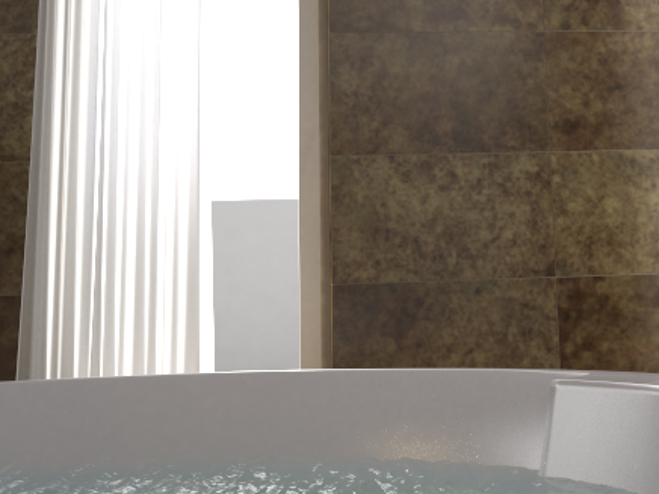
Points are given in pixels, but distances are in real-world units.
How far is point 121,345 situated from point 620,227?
142 centimetres

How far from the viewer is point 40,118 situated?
3676 mm

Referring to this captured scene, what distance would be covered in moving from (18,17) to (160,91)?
45 centimetres

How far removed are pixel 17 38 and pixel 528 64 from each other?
1.46 metres

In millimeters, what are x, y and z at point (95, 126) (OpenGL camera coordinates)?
(-642, 339, -3689)

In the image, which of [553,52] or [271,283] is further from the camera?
[271,283]

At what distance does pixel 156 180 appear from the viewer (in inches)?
145

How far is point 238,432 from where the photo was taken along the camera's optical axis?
90.4 inches

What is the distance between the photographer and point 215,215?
631 cm

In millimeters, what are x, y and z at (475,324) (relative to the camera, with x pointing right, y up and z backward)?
(412, -210, -3753)

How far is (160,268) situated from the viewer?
372 centimetres

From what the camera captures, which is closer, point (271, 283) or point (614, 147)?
point (614, 147)

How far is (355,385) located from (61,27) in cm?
185

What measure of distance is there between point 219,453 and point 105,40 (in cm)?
173

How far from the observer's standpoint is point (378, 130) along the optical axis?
3758 mm

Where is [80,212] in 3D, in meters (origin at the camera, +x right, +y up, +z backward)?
(-0.68, 0.11, -3.71)

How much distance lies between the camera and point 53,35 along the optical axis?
3689mm

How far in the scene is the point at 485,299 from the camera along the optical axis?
376cm

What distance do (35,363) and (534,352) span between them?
1.34m

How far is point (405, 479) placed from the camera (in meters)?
1.94
